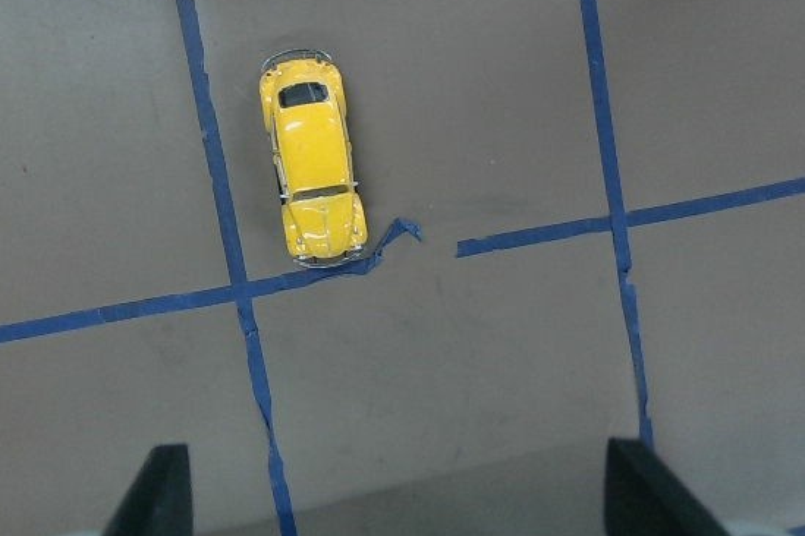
- What's the lateral misalignment of the yellow beetle car at (299, 84) relative to the jaws, in millimetres? Number only. Use signs: + is right.
= -37
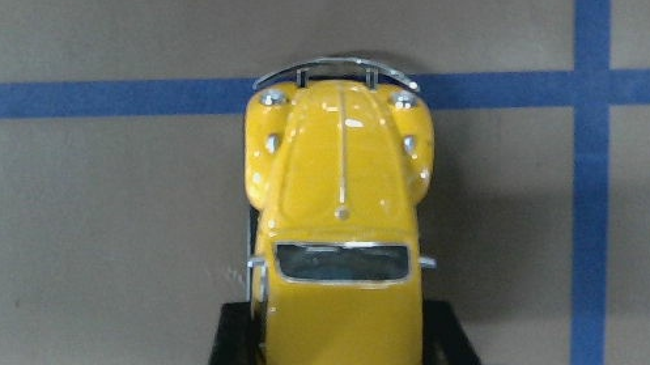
- What's the lateral misalignment of the yellow beetle car at (339, 132) relative to the jaws, in millimetres? Number only. Count right as positive.
= -2
